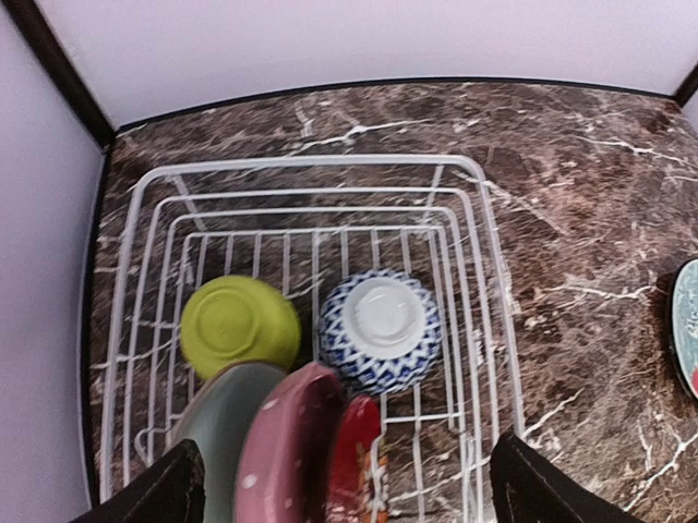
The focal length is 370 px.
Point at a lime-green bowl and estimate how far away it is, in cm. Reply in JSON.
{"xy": [238, 320], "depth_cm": 29.3}
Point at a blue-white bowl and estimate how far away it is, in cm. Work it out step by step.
Location: (378, 318)
Edge pixels: (319, 336), (441, 327)
Apparent span = sqrt((441 - 319)**2 + (336 - 327)**2) = 122 px
Actual span ~ 10.2 cm
Depth = focal length * actual span / apparent span = 370 * 10.2 / 122 = 30.9 cm
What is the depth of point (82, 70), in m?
0.394
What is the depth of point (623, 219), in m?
0.417
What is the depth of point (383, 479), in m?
0.298
